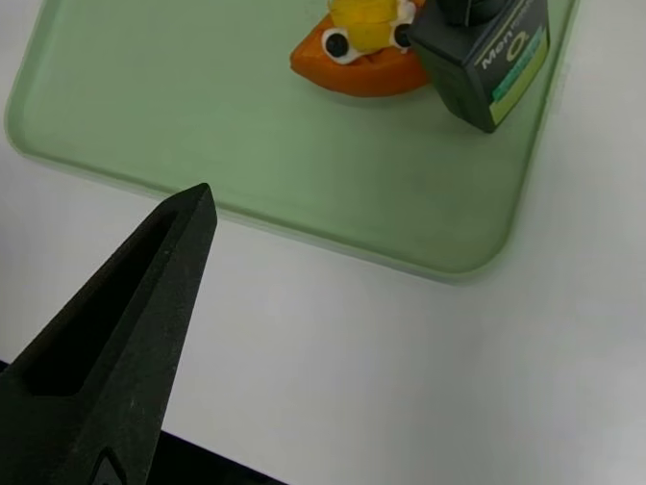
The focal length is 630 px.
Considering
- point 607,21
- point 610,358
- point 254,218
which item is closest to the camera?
point 610,358

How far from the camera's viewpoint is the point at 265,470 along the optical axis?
15.01 inches

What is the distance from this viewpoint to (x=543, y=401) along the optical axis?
32.7 cm

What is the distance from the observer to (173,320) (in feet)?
0.34

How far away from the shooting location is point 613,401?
1.031 feet

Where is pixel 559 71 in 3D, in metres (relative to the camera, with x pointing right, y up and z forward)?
(0.137, 0.099, 0.346)

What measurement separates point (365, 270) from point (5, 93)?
324mm

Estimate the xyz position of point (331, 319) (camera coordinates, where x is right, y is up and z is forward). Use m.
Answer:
(0.006, -0.047, 0.380)

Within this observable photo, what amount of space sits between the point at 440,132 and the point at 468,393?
6.03 inches

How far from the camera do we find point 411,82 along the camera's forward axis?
0.36 meters

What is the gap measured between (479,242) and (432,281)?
35mm

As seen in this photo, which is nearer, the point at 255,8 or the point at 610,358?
the point at 610,358

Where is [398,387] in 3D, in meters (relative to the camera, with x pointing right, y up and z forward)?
(0.044, -0.084, 0.359)

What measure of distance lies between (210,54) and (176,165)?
0.08 m

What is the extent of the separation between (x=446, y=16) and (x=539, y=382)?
0.20 meters

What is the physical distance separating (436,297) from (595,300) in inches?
3.47

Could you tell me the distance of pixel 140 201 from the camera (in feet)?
1.45

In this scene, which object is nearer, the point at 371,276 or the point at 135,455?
the point at 135,455

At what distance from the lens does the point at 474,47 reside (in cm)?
26.3

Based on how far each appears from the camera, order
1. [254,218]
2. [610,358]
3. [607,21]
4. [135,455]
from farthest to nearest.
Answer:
[254,218] → [607,21] → [610,358] → [135,455]

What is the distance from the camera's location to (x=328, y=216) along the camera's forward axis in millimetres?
389

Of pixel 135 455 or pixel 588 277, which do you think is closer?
pixel 135 455

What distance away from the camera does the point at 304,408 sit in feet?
1.24
